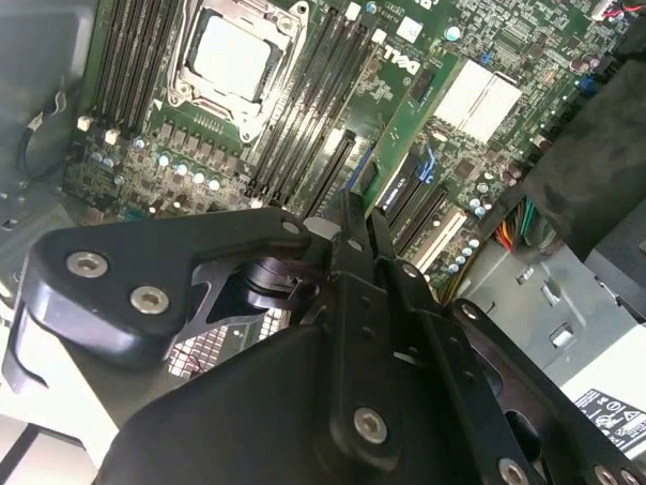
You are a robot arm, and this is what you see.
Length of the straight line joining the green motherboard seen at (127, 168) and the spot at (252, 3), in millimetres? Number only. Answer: 159
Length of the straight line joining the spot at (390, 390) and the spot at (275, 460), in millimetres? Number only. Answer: 23
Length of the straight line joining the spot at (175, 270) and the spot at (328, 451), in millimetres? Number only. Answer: 44
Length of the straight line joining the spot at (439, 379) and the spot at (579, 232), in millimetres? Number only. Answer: 185
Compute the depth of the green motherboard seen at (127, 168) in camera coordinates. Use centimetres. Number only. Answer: 33.3
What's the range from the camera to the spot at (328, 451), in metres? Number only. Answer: 0.063
